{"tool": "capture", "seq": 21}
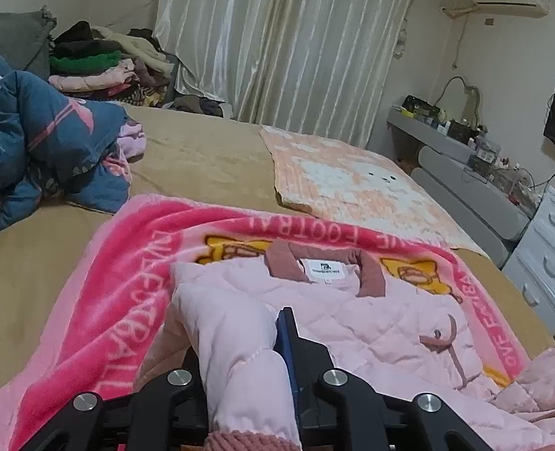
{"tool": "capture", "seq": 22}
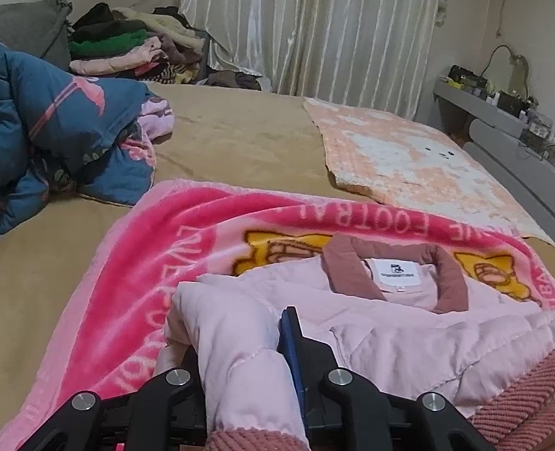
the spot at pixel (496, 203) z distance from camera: 80.1 centimetres.
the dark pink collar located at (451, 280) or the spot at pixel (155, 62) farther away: The spot at pixel (155, 62).
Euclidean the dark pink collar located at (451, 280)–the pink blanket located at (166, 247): 43.4 centimetres.
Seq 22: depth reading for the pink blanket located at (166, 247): 43.3 centimetres.
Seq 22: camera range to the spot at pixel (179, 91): 129.6 centimetres.
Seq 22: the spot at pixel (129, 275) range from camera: 38.2 centimetres.
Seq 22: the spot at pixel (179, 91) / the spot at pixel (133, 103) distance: 74.5 centimetres.
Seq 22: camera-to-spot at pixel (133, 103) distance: 64.0 centimetres.
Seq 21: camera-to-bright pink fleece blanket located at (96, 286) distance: 42.3 centimetres.
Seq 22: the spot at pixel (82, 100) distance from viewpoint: 46.6 centimetres.
